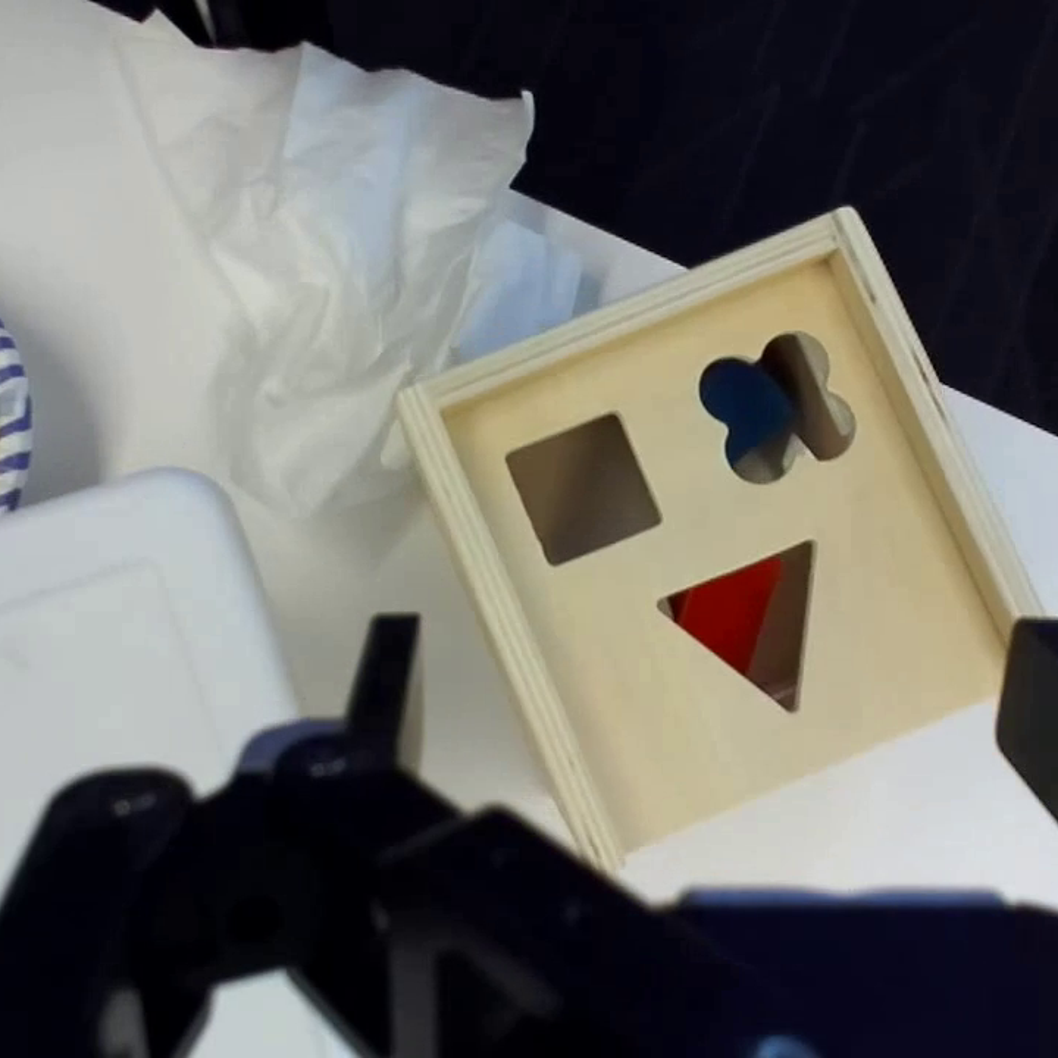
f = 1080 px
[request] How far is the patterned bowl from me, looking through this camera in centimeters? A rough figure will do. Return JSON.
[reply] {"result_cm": 40}
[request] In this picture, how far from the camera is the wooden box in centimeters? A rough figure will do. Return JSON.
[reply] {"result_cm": 30}
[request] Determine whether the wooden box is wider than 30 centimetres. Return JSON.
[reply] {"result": false}
